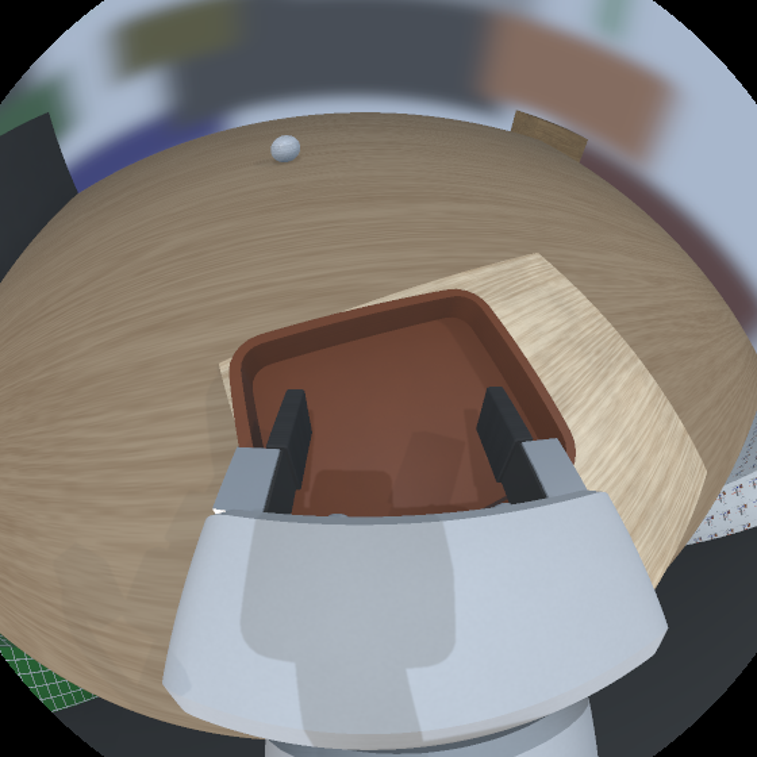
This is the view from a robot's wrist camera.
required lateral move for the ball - Left.
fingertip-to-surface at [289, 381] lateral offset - Left by 5 cm.
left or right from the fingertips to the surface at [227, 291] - Left.
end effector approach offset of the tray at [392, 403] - 2 cm.
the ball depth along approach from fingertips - 33 cm.
